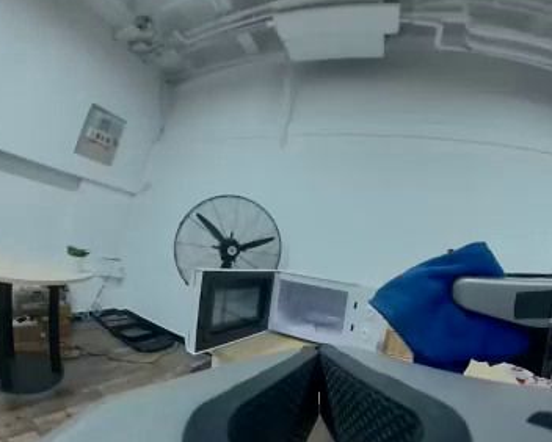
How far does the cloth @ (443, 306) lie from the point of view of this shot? Approx. 14.6 cm
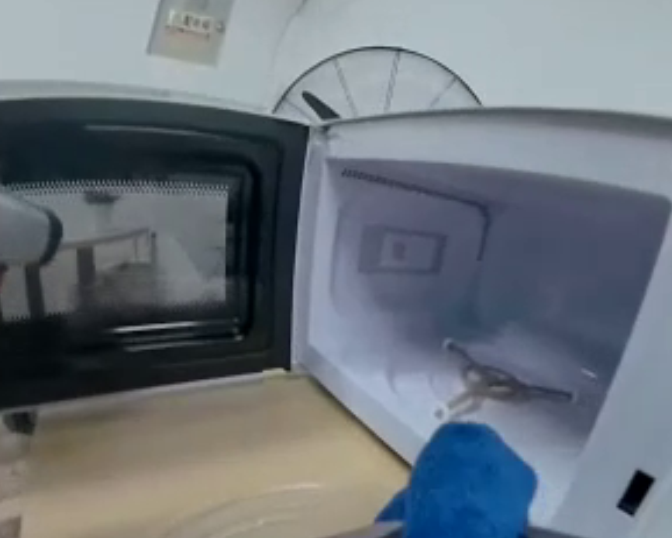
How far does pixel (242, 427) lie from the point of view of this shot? Approx. 29.3 cm
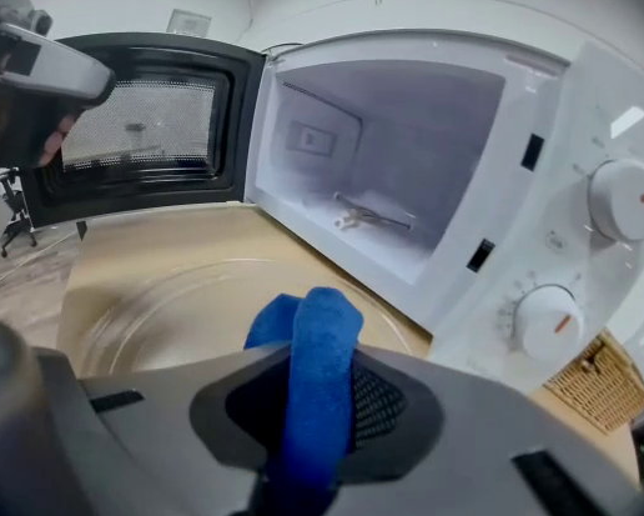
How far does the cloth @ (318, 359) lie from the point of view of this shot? Approx. 8.2 cm
